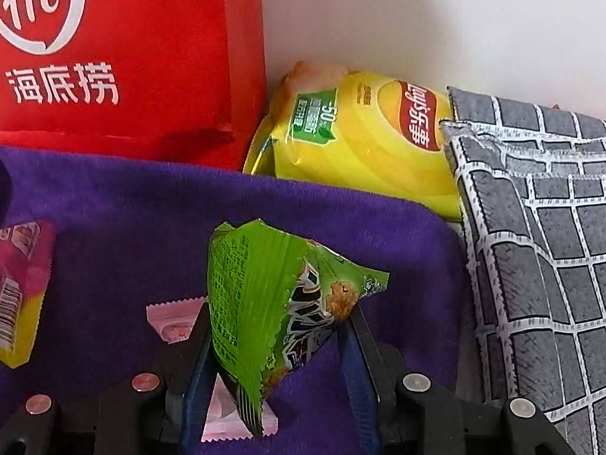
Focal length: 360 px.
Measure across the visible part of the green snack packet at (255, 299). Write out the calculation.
Physical size ≈ 4.0 cm
Opposite edges: (209, 260), (316, 350)
Size in pixels = √((316 − 209)² + (350 − 260)²) = 140 px
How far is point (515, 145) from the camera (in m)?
0.202
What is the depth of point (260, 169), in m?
0.216
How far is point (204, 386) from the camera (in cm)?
8.5
